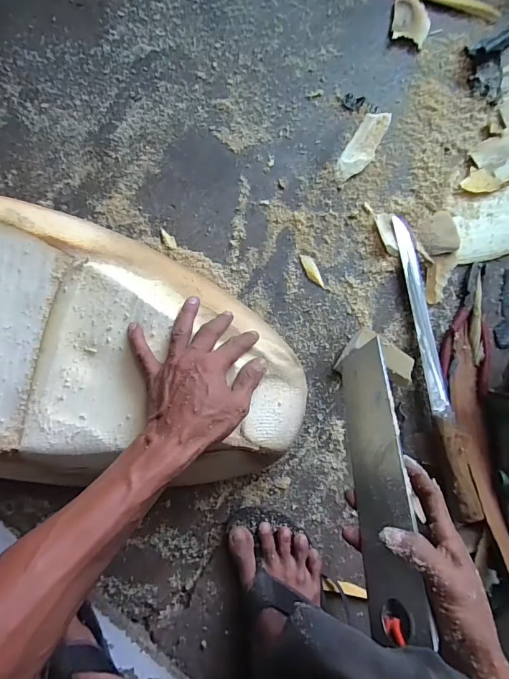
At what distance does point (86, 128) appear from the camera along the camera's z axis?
580 millimetres

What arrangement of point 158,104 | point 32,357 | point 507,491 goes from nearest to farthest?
point 32,357 → point 507,491 → point 158,104

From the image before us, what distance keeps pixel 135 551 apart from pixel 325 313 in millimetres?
426

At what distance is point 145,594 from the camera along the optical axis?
0.535 m

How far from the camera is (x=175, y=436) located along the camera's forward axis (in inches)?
13.54

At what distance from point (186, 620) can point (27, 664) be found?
0.327 metres

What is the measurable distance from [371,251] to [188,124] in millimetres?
338

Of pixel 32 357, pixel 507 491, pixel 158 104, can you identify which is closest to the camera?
pixel 32 357

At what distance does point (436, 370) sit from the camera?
556mm

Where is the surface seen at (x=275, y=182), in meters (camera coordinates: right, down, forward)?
(0.032, -0.237, 0.590)

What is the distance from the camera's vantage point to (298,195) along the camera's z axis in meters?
0.590

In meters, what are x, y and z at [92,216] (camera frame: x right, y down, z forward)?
(-0.238, -0.180, 0.569)

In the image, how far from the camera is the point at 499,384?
0.559m

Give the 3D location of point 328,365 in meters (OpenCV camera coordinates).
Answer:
(0.107, 0.038, 0.567)

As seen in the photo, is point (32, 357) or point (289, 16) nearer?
point (32, 357)

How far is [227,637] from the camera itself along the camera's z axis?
52.7 centimetres

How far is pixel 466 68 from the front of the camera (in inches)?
24.17

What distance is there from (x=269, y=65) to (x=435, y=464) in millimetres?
645

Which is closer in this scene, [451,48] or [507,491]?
[507,491]

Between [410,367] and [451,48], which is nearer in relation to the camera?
[410,367]

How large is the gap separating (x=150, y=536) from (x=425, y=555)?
0.368 metres

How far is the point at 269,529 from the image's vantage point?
52.6cm

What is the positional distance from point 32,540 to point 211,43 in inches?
27.17
